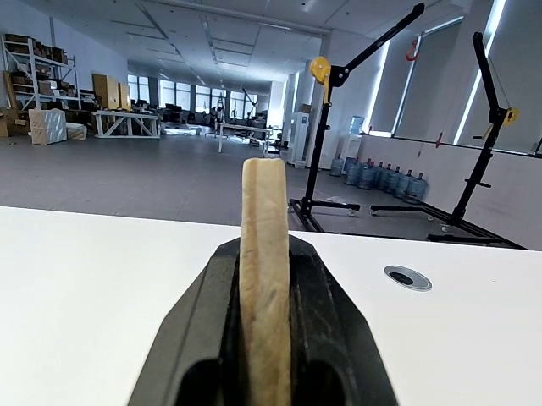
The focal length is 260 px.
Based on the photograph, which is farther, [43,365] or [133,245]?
[133,245]

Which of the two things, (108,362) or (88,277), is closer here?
(108,362)

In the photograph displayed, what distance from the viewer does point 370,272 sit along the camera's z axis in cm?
35.1

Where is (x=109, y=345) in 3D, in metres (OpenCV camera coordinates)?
(-0.123, 0.095, 0.197)

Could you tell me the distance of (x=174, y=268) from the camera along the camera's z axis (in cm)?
30.1

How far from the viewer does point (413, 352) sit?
23.1cm

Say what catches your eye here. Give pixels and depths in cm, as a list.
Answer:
- thin wooden crossbar [263, 270]: 6.3 cm

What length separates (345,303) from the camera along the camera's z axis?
0.200 feet

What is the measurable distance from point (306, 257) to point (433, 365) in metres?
0.226

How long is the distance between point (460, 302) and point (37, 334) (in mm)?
428

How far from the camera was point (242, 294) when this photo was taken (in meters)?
0.062

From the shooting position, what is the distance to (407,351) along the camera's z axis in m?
0.231

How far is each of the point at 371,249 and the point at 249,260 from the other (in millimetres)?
396

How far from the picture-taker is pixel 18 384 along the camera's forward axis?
159mm

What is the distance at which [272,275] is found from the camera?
0.205 feet

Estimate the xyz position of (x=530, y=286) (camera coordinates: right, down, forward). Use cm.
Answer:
(38.1, 9.4, 37.3)

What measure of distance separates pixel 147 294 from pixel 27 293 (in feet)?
0.343
